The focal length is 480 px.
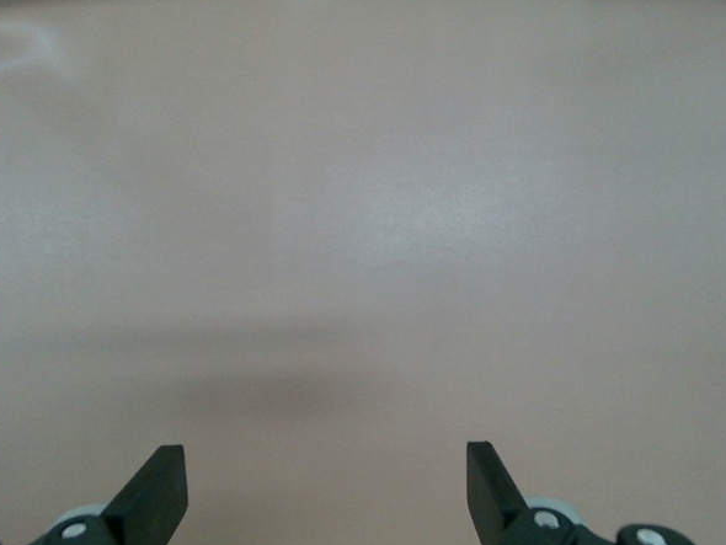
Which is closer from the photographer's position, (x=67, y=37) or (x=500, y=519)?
(x=500, y=519)

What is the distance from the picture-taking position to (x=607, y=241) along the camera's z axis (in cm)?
65.2

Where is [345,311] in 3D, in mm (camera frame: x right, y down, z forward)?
(-25, 54, 653)

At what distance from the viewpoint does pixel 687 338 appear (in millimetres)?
659

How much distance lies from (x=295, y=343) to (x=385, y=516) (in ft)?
0.90

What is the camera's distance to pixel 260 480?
2.167 feet

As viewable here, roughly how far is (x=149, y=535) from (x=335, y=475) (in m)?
0.58

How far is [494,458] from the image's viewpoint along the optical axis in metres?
0.14

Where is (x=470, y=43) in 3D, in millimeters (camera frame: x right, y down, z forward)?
(145, -308, 639)

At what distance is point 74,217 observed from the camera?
64.6cm

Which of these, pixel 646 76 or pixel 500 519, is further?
pixel 646 76

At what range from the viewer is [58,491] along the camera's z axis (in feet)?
2.16

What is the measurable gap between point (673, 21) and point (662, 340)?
0.43m

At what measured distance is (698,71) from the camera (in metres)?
0.64

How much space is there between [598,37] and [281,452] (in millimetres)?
713

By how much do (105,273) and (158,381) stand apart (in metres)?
0.17

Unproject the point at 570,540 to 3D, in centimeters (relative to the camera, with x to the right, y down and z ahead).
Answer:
(4.3, 5.6, 9.9)

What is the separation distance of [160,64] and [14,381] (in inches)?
19.04

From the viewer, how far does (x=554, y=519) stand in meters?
0.10

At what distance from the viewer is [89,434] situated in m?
0.66
